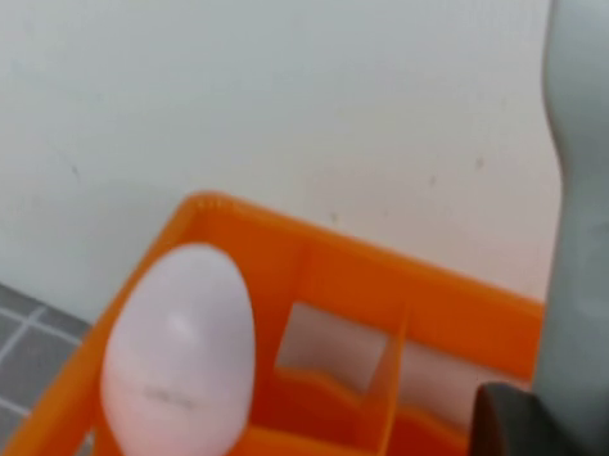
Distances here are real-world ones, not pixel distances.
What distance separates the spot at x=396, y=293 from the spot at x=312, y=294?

0.026 m

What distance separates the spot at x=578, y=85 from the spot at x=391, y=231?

0.165 m

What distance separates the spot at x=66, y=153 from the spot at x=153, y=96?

0.050 m

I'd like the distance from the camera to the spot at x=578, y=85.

0.113 m

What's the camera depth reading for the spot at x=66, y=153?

0.300 m

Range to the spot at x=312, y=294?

0.247 m

